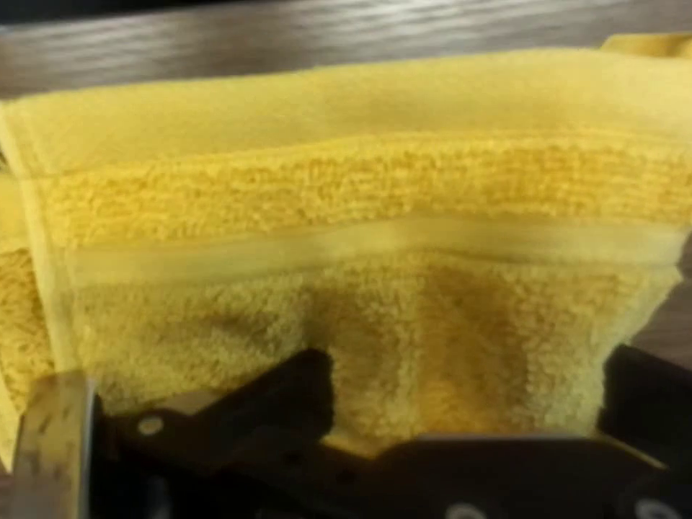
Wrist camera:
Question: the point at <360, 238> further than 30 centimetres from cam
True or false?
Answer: false

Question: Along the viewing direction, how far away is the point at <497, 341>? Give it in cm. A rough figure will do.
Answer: 13

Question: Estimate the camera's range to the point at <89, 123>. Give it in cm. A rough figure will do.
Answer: 11

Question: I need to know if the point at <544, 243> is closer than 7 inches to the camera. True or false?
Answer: true

